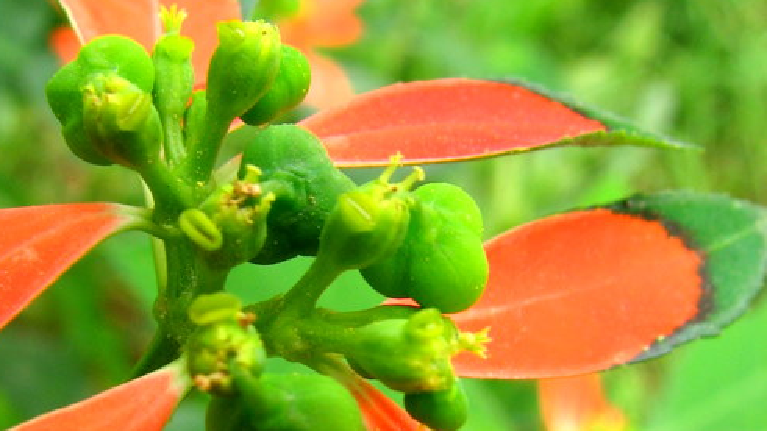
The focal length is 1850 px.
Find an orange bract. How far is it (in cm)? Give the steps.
Pixel: (581, 295)
Edges: (460, 327), (700, 255)
Size in pixels = √((700 - 460)² + (327 - 255)²) = 251 px
Physical size ≈ 1.0 cm
Depth = focal length · physical size / size in pixels = 1850 · 1.0 / 251 = 7.4 cm
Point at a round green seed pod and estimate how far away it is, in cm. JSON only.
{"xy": [285, 430], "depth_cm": 6.4}
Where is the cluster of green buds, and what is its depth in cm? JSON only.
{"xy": [274, 220], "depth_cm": 6.9}
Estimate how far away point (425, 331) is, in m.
0.066
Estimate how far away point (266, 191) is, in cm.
6.8
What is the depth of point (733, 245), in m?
0.078
